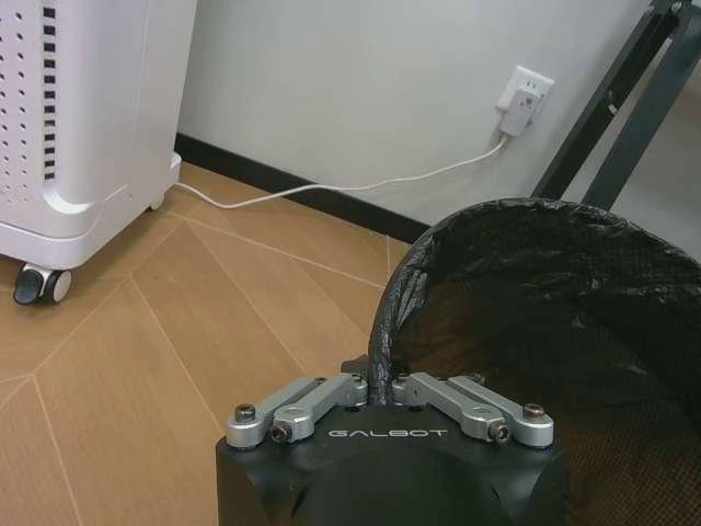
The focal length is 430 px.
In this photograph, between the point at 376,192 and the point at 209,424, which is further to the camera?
the point at 376,192

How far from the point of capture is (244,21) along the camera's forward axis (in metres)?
0.821

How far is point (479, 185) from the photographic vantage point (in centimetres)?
95.5

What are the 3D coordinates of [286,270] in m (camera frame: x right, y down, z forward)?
(-0.116, 0.002, 0.763)

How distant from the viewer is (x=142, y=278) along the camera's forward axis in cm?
61.3

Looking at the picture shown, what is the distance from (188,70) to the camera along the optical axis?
87.3cm

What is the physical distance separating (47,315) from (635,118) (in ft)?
2.733

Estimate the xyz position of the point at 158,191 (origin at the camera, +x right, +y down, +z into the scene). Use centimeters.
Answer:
(-31.1, -12.5, 68.7)

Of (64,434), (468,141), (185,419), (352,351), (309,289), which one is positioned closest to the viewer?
(64,434)

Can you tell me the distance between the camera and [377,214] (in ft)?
3.269

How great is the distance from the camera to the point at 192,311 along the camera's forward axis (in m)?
0.597

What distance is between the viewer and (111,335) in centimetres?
51.4

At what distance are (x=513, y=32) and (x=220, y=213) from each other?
65.3 cm

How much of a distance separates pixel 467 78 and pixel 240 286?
1.953 ft

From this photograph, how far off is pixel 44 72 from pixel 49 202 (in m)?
0.130

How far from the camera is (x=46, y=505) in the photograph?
35.4cm

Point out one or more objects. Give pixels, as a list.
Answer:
- black liner (525,284)

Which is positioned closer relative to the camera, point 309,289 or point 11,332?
point 11,332
